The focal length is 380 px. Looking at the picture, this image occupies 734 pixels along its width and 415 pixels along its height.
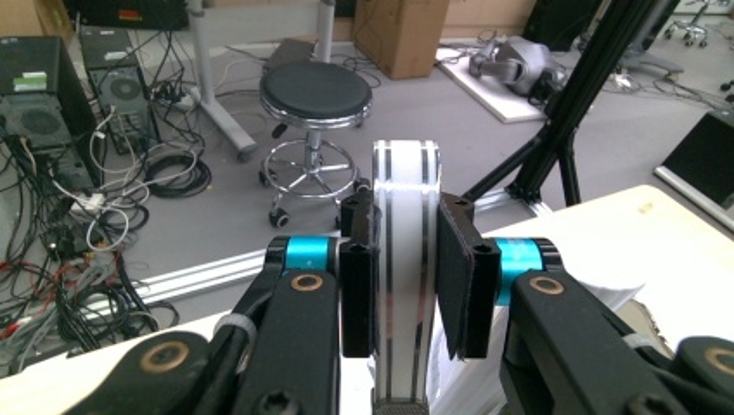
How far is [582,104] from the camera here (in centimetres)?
124.5

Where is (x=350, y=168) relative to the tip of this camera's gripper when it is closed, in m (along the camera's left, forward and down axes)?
(0.070, 1.239, -0.147)

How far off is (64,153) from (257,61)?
1195 millimetres

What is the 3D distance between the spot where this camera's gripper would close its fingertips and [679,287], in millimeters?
496

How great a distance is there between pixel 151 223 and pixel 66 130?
14.25 inches

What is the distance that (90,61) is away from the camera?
4.014 ft

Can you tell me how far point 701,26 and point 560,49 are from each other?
2.16m

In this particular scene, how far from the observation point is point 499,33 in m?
2.92

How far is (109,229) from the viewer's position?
1.14 m

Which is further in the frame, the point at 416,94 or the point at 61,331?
the point at 416,94

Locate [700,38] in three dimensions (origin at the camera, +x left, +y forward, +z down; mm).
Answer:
(-3249, 3648, -1646)

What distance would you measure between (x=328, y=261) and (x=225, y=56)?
2317mm

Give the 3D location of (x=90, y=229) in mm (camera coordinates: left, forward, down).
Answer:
(823, 1110, 65)

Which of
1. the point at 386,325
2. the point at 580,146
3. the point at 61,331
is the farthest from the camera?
the point at 580,146

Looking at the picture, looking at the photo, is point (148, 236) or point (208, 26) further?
point (208, 26)

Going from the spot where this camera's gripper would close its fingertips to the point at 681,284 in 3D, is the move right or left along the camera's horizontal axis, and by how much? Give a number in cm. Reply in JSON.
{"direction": "right", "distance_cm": 36.6}

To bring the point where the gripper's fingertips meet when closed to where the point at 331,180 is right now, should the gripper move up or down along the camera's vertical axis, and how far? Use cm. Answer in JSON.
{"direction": "up", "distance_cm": 10.4}

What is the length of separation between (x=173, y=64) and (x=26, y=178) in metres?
1.01

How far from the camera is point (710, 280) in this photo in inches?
18.07

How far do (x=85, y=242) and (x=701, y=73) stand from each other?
435.1 cm

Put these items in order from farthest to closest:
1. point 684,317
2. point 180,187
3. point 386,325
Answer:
point 180,187
point 684,317
point 386,325

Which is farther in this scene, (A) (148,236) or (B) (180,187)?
(B) (180,187)

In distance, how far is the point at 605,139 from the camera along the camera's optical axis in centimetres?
207.5

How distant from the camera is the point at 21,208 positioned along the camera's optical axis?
3.683 ft

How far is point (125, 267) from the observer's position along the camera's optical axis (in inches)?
42.22

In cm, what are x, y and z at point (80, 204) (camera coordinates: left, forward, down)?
(88.4, 114.8, -0.7)

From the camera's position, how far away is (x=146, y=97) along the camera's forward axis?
1.34 meters
